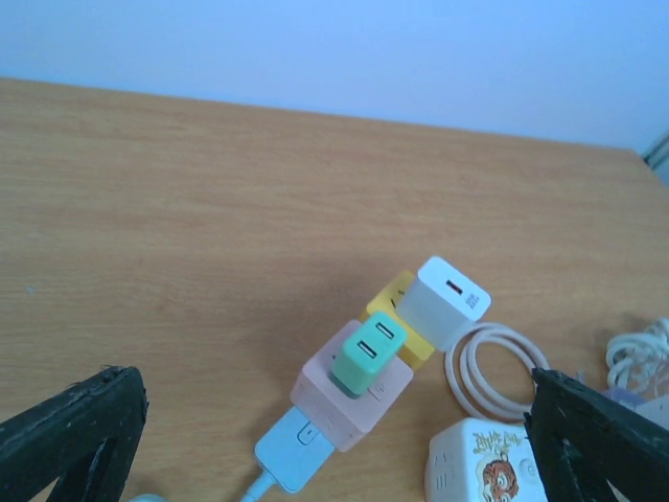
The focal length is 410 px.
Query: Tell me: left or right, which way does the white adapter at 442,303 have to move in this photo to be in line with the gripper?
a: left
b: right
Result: a
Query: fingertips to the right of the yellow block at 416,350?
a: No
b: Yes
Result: a
